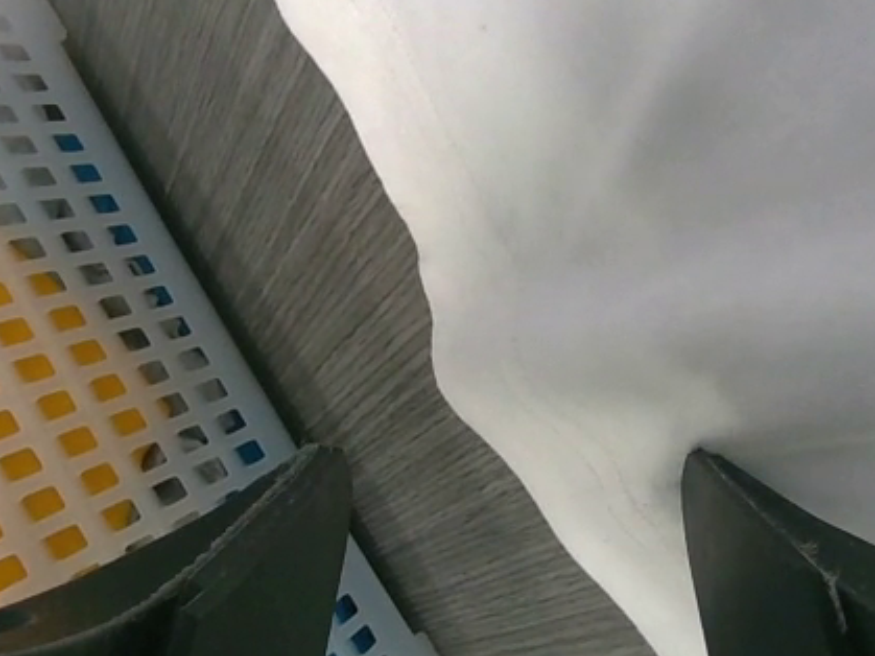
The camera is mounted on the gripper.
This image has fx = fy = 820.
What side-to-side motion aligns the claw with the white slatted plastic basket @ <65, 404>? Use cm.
left 11.2 cm
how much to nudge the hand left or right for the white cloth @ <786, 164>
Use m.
right 0.040 m
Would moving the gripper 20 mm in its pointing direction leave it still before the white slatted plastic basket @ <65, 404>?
yes
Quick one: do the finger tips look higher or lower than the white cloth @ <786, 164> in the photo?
lower
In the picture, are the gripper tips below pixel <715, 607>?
no
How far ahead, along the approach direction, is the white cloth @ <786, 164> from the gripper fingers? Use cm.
1.7 cm
